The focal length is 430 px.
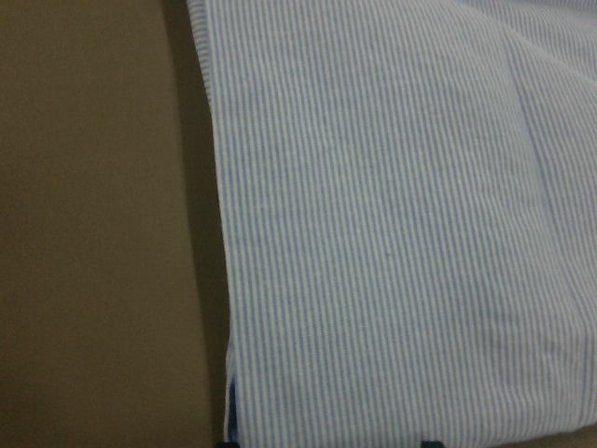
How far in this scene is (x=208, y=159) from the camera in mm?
176

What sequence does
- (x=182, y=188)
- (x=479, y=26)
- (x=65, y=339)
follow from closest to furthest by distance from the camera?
(x=65, y=339) → (x=182, y=188) → (x=479, y=26)

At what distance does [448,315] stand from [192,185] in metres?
0.110

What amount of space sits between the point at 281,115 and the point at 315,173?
2.7 cm

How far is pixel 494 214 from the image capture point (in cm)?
17.2

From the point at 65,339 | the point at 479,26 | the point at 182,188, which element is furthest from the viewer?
the point at 479,26

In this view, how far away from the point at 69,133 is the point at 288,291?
4.10 inches

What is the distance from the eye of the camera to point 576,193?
0.183 meters

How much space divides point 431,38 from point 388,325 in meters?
0.123

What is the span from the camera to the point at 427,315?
0.530ft

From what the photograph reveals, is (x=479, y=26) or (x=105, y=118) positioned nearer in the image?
(x=105, y=118)

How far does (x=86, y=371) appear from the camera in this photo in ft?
0.478

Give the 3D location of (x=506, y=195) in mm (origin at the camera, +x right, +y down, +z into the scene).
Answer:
(85, -13, 177)

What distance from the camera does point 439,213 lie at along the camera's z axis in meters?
0.169

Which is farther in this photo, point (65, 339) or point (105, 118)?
point (105, 118)

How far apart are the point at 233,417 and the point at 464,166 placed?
0.129 m

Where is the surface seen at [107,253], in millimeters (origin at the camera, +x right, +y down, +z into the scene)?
(-69, 10, 158)

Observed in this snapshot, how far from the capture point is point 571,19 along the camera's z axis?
23.7cm

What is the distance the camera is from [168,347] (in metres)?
0.153

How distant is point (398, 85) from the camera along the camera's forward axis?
17.9cm

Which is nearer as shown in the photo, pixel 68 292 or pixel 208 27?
pixel 68 292

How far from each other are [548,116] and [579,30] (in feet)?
0.281

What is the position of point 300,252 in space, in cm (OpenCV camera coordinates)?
(0.1, 1.0, 15.9)
